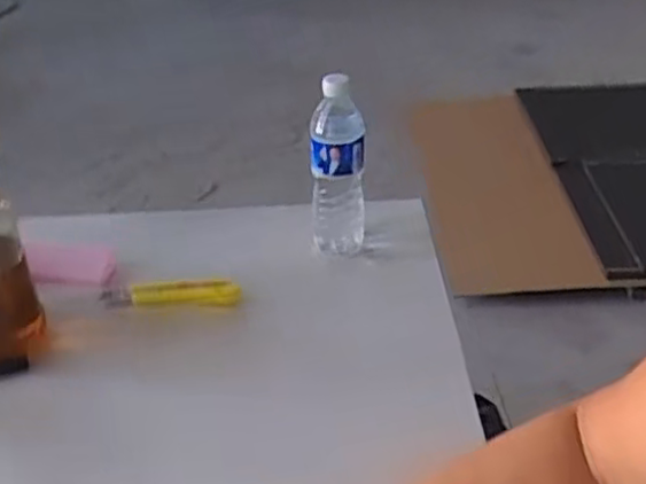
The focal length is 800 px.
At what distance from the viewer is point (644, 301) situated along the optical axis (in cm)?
219.7

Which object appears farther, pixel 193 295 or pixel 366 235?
pixel 366 235

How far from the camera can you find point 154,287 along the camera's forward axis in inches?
37.63

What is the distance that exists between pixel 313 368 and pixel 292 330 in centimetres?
5.2

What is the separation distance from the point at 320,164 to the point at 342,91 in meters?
0.089

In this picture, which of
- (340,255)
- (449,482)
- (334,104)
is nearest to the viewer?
(449,482)

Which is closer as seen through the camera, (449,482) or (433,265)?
(449,482)

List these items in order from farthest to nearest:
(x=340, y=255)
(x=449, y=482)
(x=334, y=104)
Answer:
(x=340, y=255), (x=334, y=104), (x=449, y=482)

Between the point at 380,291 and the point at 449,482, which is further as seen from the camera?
the point at 380,291

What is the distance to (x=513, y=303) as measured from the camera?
2.158m

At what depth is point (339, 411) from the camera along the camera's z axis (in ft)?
3.092

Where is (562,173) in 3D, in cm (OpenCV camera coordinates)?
(79.8, -22.8, 272.0)

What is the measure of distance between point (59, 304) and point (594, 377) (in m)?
1.544

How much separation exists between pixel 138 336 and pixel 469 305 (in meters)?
1.317

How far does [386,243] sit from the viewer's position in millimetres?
1055

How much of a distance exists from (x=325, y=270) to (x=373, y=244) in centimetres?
7.2

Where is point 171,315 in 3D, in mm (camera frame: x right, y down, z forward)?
(-178, 87, 934)

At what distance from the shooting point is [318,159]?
37.30 inches

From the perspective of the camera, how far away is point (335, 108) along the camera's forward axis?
94.2cm

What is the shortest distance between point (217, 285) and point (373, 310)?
194mm

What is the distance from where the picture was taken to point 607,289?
219.6 cm

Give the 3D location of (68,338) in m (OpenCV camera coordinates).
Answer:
(-0.294, 0.112, 0.914)

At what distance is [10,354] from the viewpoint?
867mm
